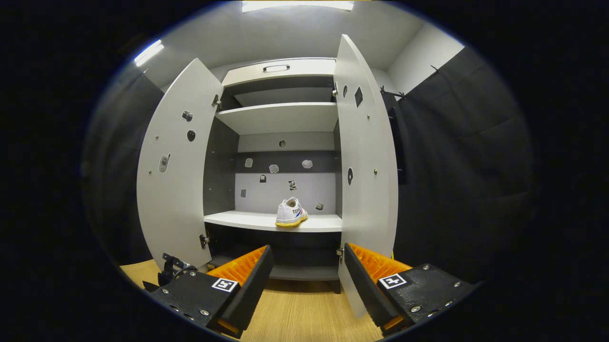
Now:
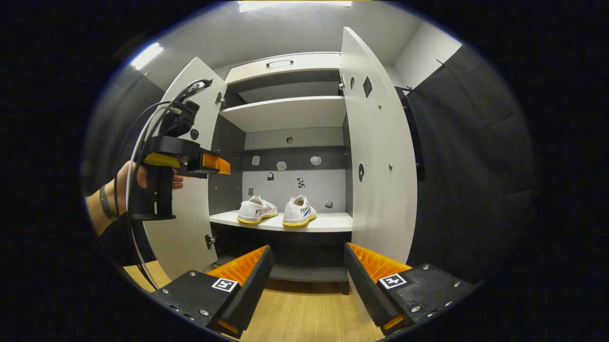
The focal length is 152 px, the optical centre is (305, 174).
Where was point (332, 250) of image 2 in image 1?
[324, 250]
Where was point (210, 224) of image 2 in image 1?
[204, 224]
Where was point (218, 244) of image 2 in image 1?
[211, 244]
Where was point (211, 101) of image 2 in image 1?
[208, 103]
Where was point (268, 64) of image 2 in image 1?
[265, 68]
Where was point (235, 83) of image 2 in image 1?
[232, 86]
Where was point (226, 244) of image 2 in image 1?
[219, 244]
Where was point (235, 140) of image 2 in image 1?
[229, 143]
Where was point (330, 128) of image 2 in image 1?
[322, 132]
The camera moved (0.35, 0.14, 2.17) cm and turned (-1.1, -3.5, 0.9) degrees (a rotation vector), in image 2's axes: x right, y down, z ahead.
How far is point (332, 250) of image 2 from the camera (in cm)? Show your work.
In image 1: (324, 250)
Lens distortion: too large to triangulate
Depth ≈ 58.6 cm
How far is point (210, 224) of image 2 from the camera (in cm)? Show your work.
In image 1: (204, 224)
Lens distortion: too large to triangulate
Depth ≈ 43.7 cm
